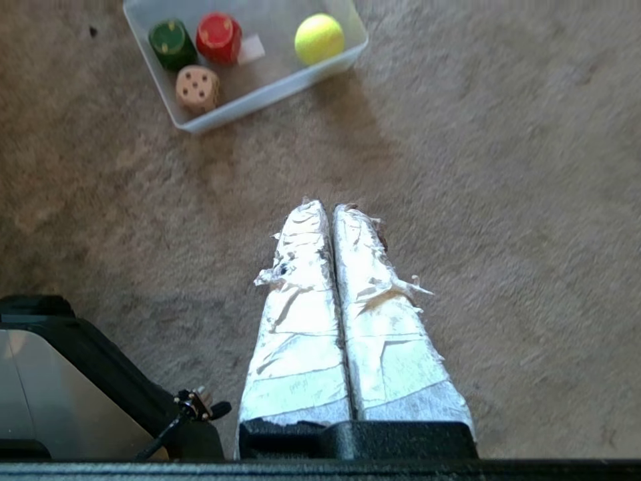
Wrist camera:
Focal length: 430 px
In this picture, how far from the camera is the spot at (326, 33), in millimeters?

559 mm

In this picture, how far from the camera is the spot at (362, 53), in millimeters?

623 mm

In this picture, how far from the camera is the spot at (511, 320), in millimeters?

623 mm

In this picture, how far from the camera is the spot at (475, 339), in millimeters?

617 mm

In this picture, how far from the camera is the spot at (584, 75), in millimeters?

646 mm

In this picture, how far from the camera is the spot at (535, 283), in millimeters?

628 mm

